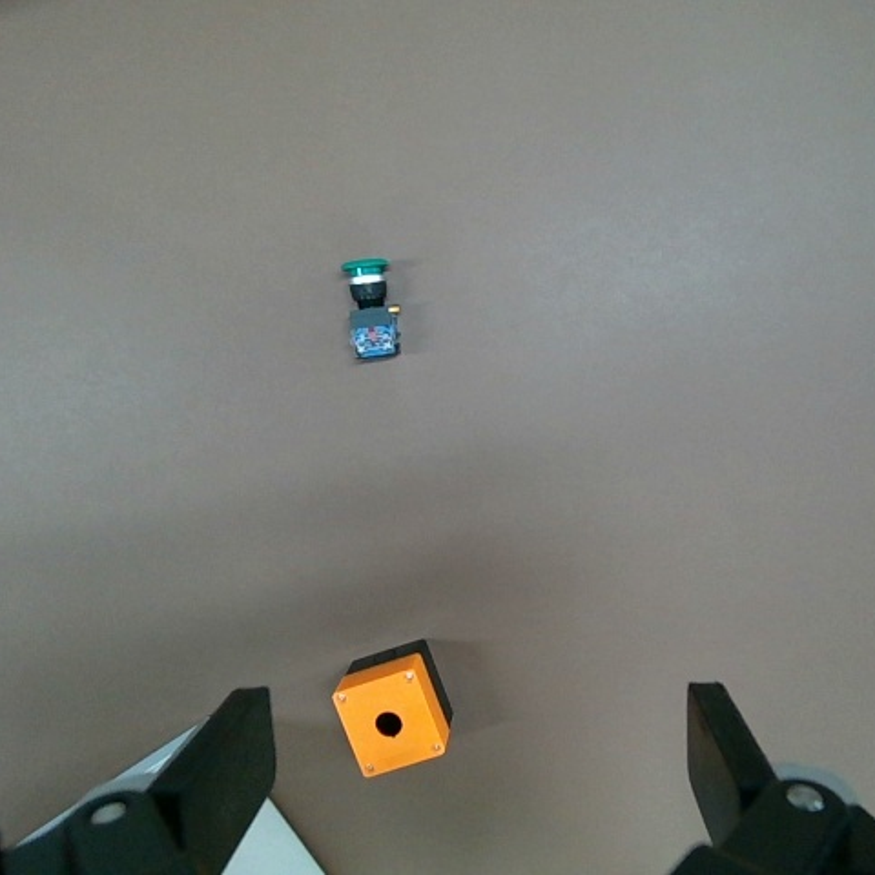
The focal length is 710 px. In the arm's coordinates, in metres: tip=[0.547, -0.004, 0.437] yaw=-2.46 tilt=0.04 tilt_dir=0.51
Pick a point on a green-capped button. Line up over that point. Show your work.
Green-capped button: pixel (372, 308)
Where the gripper would land: (532, 453)
Offset right in the picture ≈ -0.124 m
Offset up in the picture ≈ 0.123 m
Picture right, in the arm's axes = (cos(yaw), sin(yaw)) = (cos(-2.46), sin(-2.46)) = (-0.777, -0.630)
Picture up, in the arm's axes = (-sin(yaw), cos(yaw)) = (0.630, -0.777)
Move = offset right × picture right + offset up × picture up = -0.124 × (-0.777, -0.630) + 0.123 × (0.630, -0.777) = (0.174, -0.017) m
New position = tip + move = (0.547, -0.004) + (0.174, -0.017) = (0.721, -0.021) m
Length of the move = √(0.174² + (-0.017)²) = 0.175 m
Already lined up (within 0.02 m)? 0.175 ≥ 0.02, so no
